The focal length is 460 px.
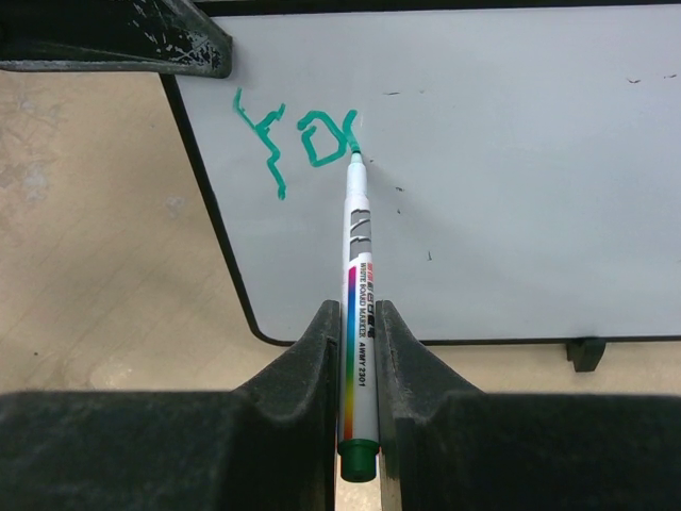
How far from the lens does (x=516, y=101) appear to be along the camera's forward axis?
0.583 feet

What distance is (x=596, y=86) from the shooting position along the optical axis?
17.1 cm

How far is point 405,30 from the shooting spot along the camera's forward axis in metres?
0.160

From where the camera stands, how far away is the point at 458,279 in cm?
25.6

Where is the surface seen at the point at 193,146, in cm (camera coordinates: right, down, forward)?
(-6.3, -4.7, 20.3)

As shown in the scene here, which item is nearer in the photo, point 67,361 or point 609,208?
point 609,208

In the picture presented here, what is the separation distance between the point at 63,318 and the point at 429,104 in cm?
30.3

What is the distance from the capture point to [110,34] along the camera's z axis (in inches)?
6.15

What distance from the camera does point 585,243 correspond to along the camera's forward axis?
230 millimetres

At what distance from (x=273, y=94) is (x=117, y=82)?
24.8 centimetres

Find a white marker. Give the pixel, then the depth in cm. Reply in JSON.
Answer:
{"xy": [358, 257], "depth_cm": 15.4}

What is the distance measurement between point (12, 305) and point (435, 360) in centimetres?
36.1

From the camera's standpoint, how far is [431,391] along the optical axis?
78 millimetres

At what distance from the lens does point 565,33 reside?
0.157 metres

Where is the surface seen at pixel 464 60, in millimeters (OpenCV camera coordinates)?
(45, -71, 167)

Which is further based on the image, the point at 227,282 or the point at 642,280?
the point at 227,282

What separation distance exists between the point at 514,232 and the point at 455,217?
0.106ft

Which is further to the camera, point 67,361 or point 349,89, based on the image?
point 67,361
